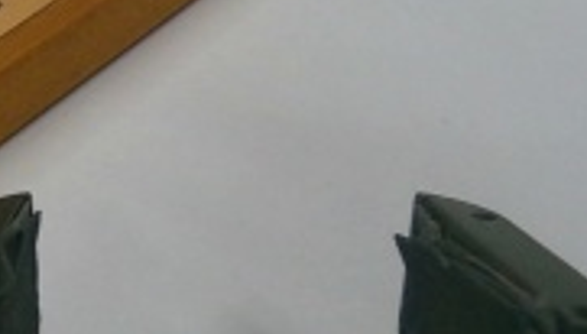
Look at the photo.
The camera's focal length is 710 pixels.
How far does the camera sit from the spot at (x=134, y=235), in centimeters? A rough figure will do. 16 cm.
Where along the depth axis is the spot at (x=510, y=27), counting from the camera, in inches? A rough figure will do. 8 in.
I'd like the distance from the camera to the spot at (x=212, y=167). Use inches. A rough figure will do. 7 in.
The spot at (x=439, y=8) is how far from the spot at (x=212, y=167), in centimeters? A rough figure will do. 8 cm.
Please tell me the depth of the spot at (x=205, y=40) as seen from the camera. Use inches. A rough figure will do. 8 in.
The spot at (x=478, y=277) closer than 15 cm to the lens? Yes.
